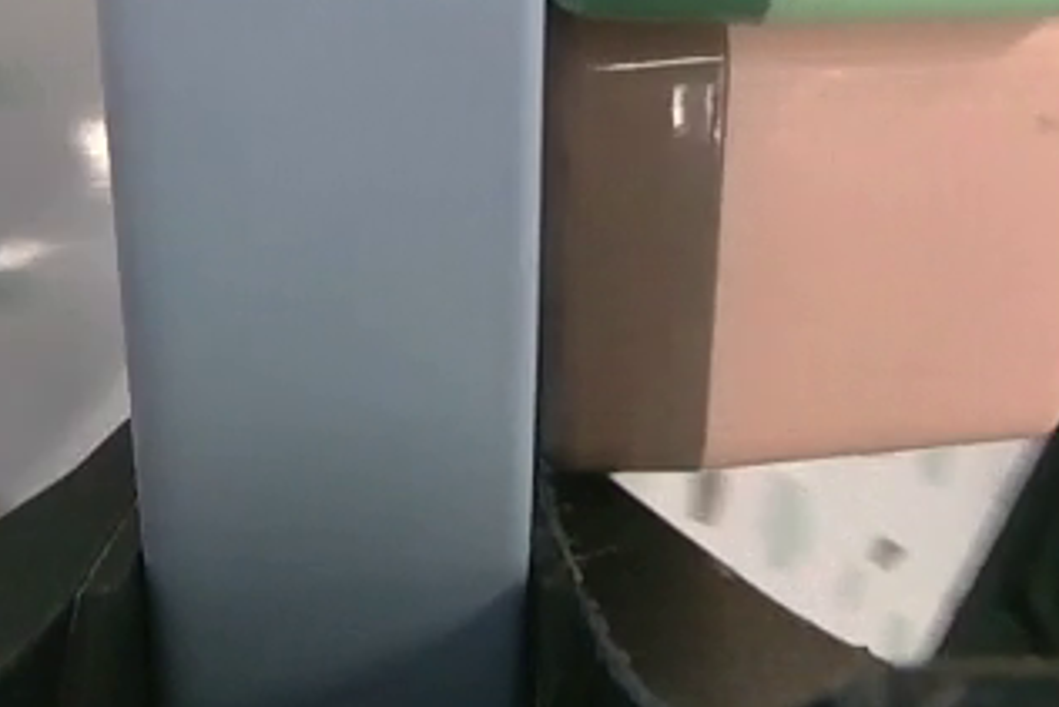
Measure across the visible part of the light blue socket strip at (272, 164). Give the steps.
Physical size ≈ 2.5 cm
Edge pixels: (115, 164), (534, 164)
Size in pixels = 534 − 115 = 419 px
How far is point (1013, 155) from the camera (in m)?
0.095
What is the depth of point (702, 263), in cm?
9.5
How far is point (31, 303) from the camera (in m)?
0.181
